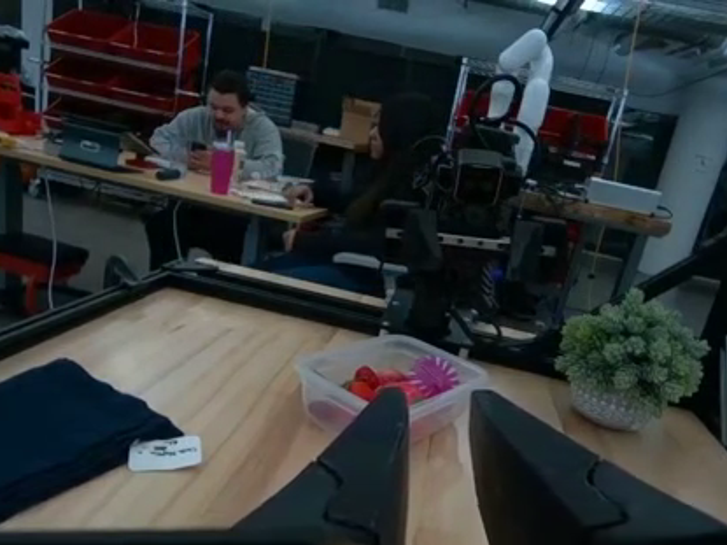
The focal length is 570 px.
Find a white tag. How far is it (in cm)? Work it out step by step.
Pixel: (170, 454)
Endpoints: (129, 459), (200, 450)
Size in the image = √((200 - 129)² + (459 - 450)²) = 72 px
Physical size ≈ 5.0 cm
Depth = focal length × physical size / size in the image = 570 × 5.0 / 72 = 39.6 cm
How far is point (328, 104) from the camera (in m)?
5.363
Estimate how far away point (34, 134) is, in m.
2.656
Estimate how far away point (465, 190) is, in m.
0.578
